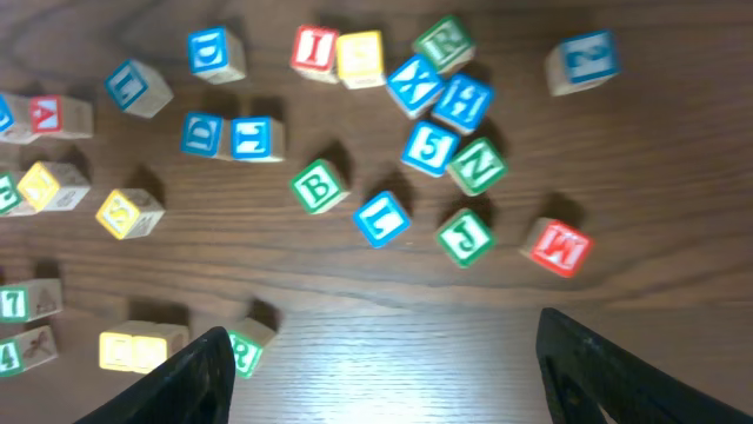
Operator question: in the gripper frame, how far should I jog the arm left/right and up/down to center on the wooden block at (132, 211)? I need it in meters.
Left: 0.192 meters, down: 0.055 meters
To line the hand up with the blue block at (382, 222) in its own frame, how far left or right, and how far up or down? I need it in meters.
Right: 0.006 meters, down: 0.049 meters
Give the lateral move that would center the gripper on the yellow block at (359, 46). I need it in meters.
Left: 0.011 meters
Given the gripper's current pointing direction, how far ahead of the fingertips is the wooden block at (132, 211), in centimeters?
20.0 centimeters
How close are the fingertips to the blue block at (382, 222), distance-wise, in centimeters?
17.7 centimeters
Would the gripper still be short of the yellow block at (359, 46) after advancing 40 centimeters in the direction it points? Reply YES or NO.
NO
